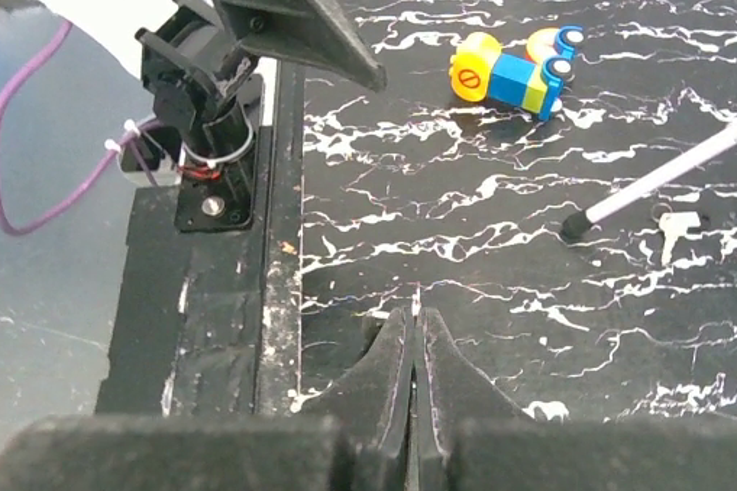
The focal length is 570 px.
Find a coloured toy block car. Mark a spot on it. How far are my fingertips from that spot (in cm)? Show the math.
Where the fingertips would meet: at (416, 321), depth ~ 14.9 cm
Coloured toy block car: at (484, 73), depth ~ 56.1 cm
Ahead = object depth - fingertip depth = 56.1 - 14.9 = 41.2 cm
Right of the fingertips ~ 6.3 cm
Down from the fingertips ~ -19.1 cm
Distance = sqrt(ahead**2 + right**2 + down**2) = sqrt(41.2**2 + 6.3**2 + (-19.1)**2) = 45.8 cm
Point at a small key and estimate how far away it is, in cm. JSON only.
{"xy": [676, 225], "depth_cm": 51.5}
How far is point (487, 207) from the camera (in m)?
0.528
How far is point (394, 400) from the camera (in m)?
0.085
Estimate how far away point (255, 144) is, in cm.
56.2
